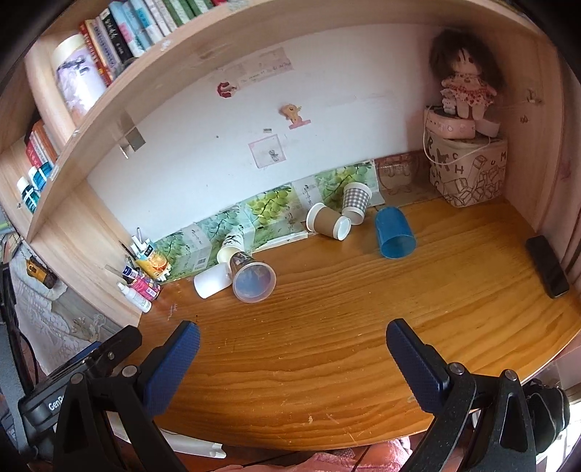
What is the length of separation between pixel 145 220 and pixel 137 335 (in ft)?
1.999

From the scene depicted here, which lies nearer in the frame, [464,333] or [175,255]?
[464,333]

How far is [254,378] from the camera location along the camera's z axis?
35.3cm

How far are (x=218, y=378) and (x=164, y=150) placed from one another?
0.537 m

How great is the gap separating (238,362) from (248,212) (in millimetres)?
390

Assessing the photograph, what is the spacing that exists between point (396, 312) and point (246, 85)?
52.8cm

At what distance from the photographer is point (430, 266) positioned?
1.211ft

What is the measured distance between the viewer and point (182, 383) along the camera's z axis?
0.385 m

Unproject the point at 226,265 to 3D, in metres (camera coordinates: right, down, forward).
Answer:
(-0.159, 0.022, 0.514)

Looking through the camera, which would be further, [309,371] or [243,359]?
[243,359]

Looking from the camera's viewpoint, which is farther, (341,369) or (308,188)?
(308,188)

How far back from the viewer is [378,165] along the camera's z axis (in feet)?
1.652

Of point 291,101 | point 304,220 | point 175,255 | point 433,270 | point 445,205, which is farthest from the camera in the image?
point 175,255

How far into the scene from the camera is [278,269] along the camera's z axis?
0.507 metres

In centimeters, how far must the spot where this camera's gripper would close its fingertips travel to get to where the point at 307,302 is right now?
29.9

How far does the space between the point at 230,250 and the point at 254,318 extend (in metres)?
0.178

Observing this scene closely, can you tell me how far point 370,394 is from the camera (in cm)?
27.2

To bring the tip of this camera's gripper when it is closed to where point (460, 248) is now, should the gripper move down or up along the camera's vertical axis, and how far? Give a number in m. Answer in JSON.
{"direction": "up", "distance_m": 0.052}

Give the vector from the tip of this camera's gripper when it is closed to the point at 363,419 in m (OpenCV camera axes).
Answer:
(0.100, 0.201, 0.119)

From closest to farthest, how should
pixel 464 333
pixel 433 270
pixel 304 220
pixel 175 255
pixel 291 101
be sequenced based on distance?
1. pixel 464 333
2. pixel 433 270
3. pixel 291 101
4. pixel 304 220
5. pixel 175 255

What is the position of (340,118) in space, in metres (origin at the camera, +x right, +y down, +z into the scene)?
(0.104, -0.305, 0.423)

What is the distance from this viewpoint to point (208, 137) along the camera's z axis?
1.444ft

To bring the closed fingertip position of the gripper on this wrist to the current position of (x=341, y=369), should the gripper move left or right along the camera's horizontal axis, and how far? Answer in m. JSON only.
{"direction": "right", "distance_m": 0.074}

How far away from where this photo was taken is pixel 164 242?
660mm

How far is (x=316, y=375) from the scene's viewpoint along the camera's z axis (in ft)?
1.057

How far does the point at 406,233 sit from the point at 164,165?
22.92 inches

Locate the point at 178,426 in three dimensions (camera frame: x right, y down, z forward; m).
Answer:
(-0.238, 0.352, 0.316)
